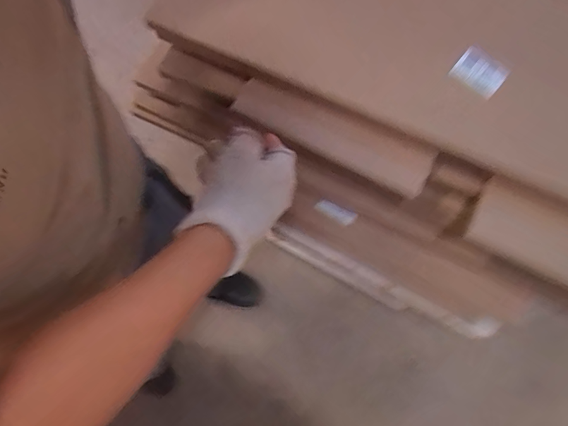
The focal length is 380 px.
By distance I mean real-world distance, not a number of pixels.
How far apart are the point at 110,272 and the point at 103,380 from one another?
0.116 metres

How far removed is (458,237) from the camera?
1.765 ft

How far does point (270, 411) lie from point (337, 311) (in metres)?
0.355

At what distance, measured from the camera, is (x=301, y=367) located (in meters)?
1.133

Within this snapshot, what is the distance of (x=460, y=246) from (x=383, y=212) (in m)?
0.120

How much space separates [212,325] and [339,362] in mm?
405

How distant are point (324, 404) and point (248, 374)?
241mm

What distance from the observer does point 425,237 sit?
57.0cm

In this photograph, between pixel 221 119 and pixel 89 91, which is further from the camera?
pixel 221 119

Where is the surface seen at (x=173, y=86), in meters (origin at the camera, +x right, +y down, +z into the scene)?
(-0.169, -0.193, 0.582)

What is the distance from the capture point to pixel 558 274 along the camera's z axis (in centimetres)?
46.5

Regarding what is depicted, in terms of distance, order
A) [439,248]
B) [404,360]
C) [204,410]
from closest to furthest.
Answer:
[439,248] → [404,360] → [204,410]

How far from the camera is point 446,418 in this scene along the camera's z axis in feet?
3.217

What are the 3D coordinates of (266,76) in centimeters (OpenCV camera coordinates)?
(-2.2, -17.9, 49.8)

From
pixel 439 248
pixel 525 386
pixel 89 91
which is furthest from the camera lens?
pixel 525 386

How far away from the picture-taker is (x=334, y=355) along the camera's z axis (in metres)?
1.108

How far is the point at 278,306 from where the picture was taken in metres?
1.171

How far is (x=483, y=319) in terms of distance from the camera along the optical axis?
0.569 meters

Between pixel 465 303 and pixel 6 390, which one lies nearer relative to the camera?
pixel 6 390

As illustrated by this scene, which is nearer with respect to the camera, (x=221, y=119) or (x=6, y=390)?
(x=6, y=390)

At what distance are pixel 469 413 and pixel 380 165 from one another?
2.685ft

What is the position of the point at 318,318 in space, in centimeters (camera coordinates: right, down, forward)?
(10.2, 31.4, 113.2)

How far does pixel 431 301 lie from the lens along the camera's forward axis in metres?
0.599
